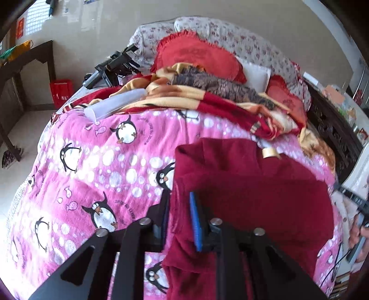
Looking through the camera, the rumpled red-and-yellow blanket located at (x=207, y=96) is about 25.7 cm away.
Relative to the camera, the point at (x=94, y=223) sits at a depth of 14.2 cm.
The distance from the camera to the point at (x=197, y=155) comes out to 18.0 cm.
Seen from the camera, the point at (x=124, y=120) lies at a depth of 22.0 cm.
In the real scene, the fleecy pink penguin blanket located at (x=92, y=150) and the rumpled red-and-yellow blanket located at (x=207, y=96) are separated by 23.1 cm, point to point.
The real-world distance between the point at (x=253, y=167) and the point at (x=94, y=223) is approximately 24.2 cm.
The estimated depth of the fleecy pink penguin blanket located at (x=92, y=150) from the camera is 19.8 cm.
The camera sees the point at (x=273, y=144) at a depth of 27.3 cm.
